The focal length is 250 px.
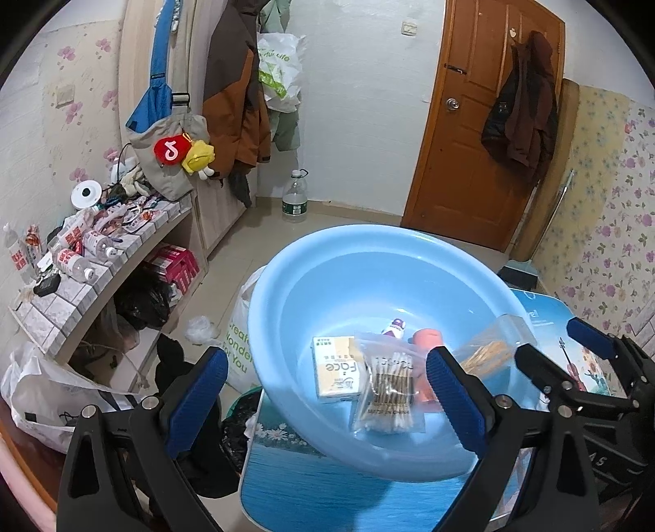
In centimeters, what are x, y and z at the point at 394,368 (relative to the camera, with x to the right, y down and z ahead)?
(5.6, 7.5, 19.4)

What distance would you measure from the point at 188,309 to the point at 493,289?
3.540 ft

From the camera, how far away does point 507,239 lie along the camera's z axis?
5.159ft

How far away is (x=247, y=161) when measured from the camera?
89.0 centimetres

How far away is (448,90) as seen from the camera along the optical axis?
1021mm

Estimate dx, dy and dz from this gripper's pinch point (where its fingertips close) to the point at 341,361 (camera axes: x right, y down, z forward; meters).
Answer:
(0.014, 0.043, 0.095)

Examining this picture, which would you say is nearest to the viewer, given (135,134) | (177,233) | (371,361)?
(371,361)

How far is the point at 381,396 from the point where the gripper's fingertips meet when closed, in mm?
89

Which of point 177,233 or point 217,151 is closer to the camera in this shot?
point 217,151

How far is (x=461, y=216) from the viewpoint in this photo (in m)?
1.53

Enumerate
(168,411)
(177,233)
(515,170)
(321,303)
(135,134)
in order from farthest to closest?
(515,170), (177,233), (135,134), (321,303), (168,411)

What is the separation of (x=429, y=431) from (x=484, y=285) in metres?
0.17

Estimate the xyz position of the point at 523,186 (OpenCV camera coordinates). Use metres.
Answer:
(1.371, -0.638, 1.274)

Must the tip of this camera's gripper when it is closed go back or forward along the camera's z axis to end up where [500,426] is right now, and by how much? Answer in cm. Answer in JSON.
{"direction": "back", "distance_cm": 7.7}

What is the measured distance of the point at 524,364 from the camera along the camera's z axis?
4.62 inches

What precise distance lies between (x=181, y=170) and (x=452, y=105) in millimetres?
1432

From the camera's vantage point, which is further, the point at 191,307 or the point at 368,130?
the point at 368,130

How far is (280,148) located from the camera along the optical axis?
121.3cm

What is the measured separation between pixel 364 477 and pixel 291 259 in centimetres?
20.6

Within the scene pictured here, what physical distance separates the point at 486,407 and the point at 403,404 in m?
0.13

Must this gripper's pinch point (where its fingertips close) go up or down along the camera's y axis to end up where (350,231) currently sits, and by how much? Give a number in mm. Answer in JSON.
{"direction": "up", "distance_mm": 86}

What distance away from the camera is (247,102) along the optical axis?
71.1 centimetres

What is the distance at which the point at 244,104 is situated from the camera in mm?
708

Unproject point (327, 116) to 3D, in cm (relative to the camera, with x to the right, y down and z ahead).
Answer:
(0.4, -94.1, 125.5)

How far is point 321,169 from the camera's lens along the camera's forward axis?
1485 millimetres

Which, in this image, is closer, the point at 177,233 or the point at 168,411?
the point at 168,411

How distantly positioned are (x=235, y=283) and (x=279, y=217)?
64.3 centimetres
